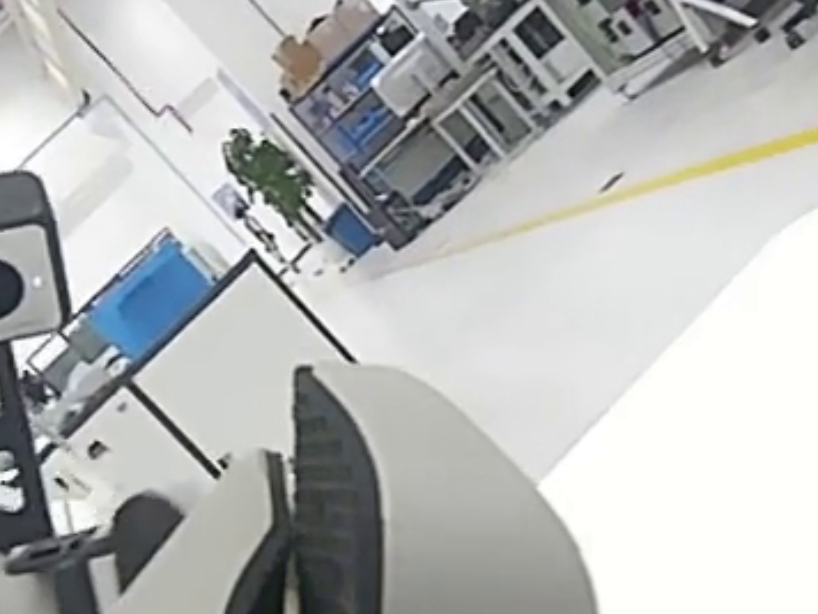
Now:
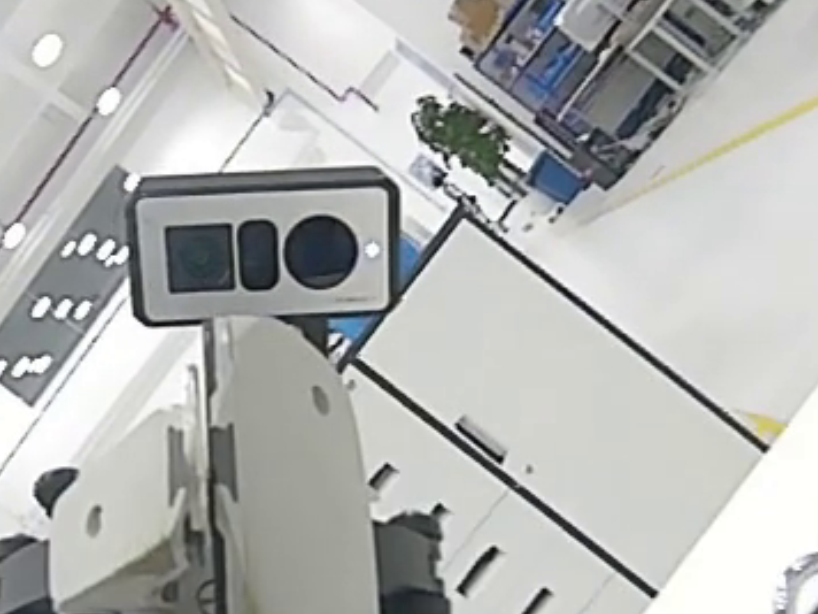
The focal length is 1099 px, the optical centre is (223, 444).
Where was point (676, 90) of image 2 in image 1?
[472, 169]
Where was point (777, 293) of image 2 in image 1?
[524, 377]
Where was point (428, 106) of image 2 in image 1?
[240, 139]
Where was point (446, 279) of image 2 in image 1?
[226, 317]
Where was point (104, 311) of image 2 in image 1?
out of view
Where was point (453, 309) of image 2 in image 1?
[228, 349]
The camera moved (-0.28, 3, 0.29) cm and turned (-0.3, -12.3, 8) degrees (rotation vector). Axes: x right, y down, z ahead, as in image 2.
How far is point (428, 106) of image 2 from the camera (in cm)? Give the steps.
Same point in image 1: (240, 139)
Lens distortion: small
Corrected for the turn = (240, 139) rotated by (0.3, 12.3, -8) degrees = (435, 110)
Shift in x = 435 - 428 = 7 px, too small to triangulate
Estimated depth ~ 625.5 cm
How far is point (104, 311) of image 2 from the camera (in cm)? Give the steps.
Same point in image 1: out of view, so can't triangulate
Estimated depth ~ 641.0 cm
